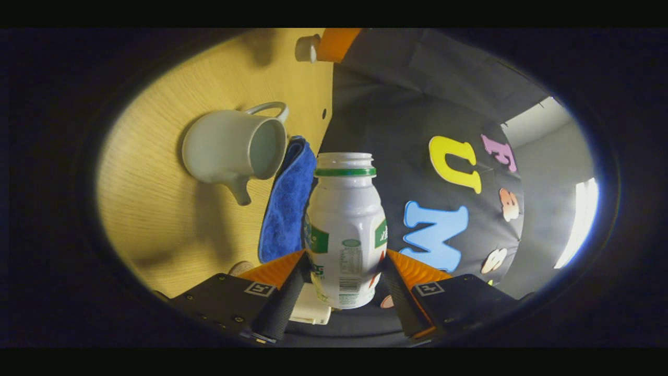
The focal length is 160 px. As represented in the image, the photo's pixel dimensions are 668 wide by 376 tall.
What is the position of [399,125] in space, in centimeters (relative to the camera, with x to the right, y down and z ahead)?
(27.9, -36.8, 55.7)

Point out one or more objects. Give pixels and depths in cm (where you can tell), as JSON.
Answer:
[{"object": "lid", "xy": [308, 48]}, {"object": "bottle", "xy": [344, 230], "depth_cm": 9.6}, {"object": "teapot", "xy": [235, 147]}]

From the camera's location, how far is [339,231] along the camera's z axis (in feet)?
0.318

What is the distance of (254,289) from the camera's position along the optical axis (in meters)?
0.064

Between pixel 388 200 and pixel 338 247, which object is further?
pixel 388 200

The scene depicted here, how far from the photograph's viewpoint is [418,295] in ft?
0.198

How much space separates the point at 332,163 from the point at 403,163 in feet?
1.836

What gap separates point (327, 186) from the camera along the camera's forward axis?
100mm

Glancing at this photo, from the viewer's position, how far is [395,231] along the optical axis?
1.791 ft

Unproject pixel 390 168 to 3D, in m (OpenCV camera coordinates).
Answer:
(0.216, -0.139, 0.572)

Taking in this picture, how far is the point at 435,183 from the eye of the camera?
540mm

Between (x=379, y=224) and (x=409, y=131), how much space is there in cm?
64.3

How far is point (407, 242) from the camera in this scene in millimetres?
537

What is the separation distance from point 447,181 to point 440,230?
230mm

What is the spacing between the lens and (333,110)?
0.590 m

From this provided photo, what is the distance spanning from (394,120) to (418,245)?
0.599 m

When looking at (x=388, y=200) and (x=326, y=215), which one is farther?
(x=388, y=200)
